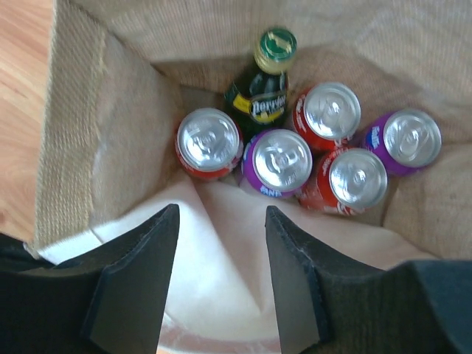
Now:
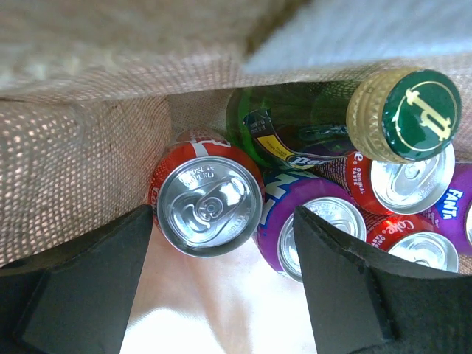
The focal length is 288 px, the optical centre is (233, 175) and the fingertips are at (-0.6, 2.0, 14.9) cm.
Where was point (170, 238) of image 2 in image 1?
[187, 159]
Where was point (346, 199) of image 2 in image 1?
[296, 134]
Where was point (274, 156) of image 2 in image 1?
[244, 113]
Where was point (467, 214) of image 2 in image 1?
[385, 139]
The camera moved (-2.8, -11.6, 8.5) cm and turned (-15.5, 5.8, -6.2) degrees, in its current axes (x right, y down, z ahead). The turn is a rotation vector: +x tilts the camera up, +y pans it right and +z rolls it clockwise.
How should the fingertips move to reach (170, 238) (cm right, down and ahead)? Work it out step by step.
In image 1: (187, 159)
Lens distortion: small
Corrected for the turn = (187, 159) rotated by (15.5, -5.8, 6.2) degrees = (159, 69)
Disparity in y = 69 − 238 = -169 px
Pixels from centre = 69 − 175 = -106 px
Depth = (focal length × move down − pixels from centre × move ahead) ÷ disparity = (288 × (-11.6) − (-106) × 8.5) ÷ (-169) = (-3340.8 − (-901)) ÷ (-169) = -2439.8 ÷ (-169) = 14.4 cm
Right of the camera = (x − centre x) × depth ÷ focal length = (170 − 233) × 14.4 ÷ 288 = -3.2 cm
Down from the camera = (y − centre y) × depth ÷ focal length = (238 − 175) × 14.4 ÷ 288 = 3.2 cm
From the fingertips = (right, down, depth) − fingertips = (-3.2, 3.2, 14.4) − (-0.6, 2.0, 14.9) = (-2.6, 1.2, -0.5) cm
Would the fingertips close on that exact spot? maybe
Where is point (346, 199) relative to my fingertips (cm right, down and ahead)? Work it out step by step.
In image 1: (296, 134)
Lens distortion: small
Corrected for the turn = (296, 134) rotated by (15.5, -5.8, 6.2) degrees = (278, 57)
Disparity in y = 57 − 199 = -142 px
Pixels from centre = 57 − 175 = -118 px
Depth = (focal length × move down − pixels from centre × move ahead) ÷ disparity = (288 × (-11.6) − (-118) × 8.5) ÷ (-142) = (-3340.8 − (-1003)) ÷ (-142) = -2337.8 ÷ (-142) = 16.5 cm
Right of the camera = (x − centre x) × depth ÷ focal length = (346 − 233) × 16.5 ÷ 288 = 6.5 cm
Down from the camera = (y − centre y) × depth ÷ focal length = (199 − 175) × 16.5 ÷ 288 = 1.4 cm
From the fingertips = (right, down, depth) − fingertips = (6.5, 1.4, 16.5) − (-0.6, 2.0, 14.9) = (7.1, -0.6, 1.6) cm
Would the fingertips close on that exact spot? no
